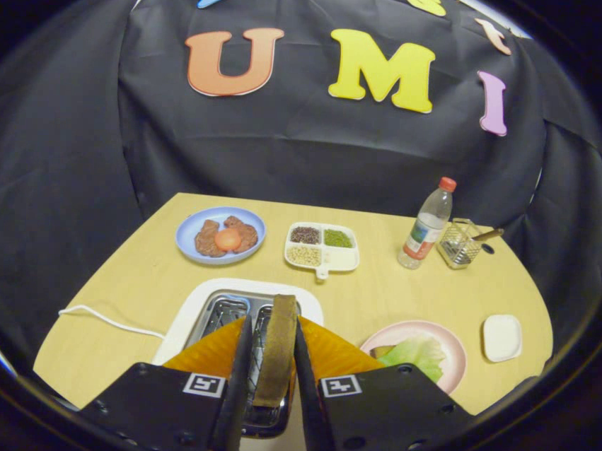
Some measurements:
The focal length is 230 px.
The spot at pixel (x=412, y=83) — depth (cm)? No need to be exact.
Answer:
54 cm
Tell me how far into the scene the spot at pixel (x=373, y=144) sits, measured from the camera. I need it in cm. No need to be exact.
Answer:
67 cm
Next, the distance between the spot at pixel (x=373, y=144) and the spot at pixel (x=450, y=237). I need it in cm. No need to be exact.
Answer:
41 cm
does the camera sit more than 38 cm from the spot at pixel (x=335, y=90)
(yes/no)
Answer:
Yes
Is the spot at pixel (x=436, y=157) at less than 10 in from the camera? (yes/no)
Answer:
No
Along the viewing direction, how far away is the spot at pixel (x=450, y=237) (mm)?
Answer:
491 mm
